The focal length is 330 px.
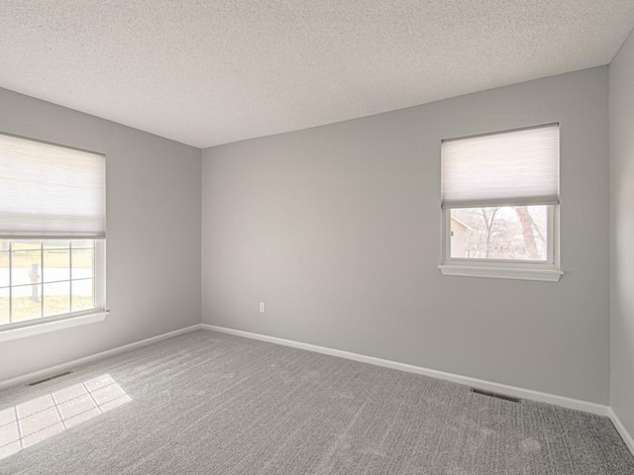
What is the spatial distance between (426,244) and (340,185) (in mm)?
1145

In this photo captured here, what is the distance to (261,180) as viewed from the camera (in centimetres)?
424

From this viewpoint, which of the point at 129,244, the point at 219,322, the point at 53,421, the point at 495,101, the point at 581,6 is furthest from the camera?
the point at 219,322

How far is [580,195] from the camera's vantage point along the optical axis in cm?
254

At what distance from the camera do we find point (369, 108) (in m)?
3.28

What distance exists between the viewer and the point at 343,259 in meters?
3.64

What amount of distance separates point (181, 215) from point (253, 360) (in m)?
2.21

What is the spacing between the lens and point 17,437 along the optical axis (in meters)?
2.15

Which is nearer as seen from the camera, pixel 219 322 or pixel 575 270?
pixel 575 270

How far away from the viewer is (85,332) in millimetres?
3422

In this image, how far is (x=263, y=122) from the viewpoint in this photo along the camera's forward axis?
145 inches

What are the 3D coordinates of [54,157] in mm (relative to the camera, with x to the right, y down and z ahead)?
(-2556, -778, 3188)

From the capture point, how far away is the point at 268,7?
1853mm

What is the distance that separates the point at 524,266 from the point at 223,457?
8.86ft

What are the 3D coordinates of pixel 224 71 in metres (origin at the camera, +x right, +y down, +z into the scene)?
(-0.72, -1.30, 2.56)

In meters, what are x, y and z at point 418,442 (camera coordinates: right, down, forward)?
(0.66, 1.34, 2.12)

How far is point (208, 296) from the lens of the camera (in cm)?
471

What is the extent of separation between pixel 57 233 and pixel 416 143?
3629mm

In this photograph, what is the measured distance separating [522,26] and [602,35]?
0.57 meters

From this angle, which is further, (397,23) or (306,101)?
(306,101)

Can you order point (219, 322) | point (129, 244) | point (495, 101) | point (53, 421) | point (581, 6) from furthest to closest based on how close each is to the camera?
point (219, 322)
point (129, 244)
point (495, 101)
point (53, 421)
point (581, 6)

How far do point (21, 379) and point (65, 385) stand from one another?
1.41ft

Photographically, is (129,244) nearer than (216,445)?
No
